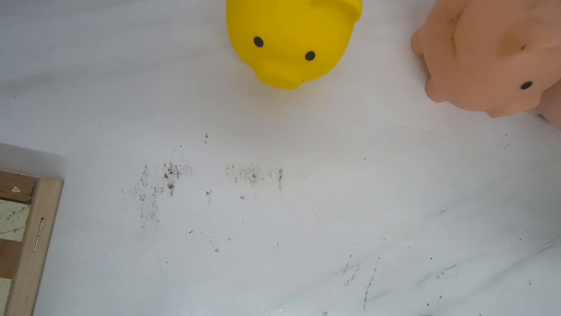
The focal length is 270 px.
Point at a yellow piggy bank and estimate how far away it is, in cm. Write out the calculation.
Pixel: (292, 11)
Edges: (226, 14), (361, 14)
Apparent span = 361 - 226 = 135 px
True span ≈ 8.9 cm
Distance from the camera = focal length · true span / apparent span = 270 · 8.9 / 135 = 17.8 cm
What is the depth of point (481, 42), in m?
0.200
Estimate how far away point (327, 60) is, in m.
0.197
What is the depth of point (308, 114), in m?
0.261
